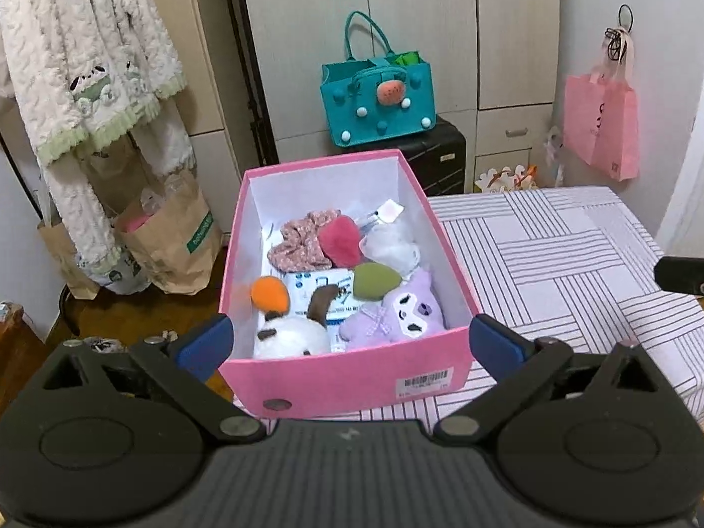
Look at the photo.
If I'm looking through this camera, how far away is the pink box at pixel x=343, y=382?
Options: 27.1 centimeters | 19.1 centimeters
27.1 centimeters

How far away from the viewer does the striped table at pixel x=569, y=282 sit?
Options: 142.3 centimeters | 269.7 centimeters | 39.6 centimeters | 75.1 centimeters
39.6 centimeters

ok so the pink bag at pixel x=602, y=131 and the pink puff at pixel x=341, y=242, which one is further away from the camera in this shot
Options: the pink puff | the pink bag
the pink bag

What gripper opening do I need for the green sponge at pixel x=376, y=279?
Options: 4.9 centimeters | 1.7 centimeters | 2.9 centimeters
4.9 centimeters

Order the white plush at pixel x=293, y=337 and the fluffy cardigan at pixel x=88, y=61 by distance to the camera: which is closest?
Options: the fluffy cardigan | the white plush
the white plush

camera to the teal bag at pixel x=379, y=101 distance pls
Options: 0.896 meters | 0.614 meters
0.896 meters

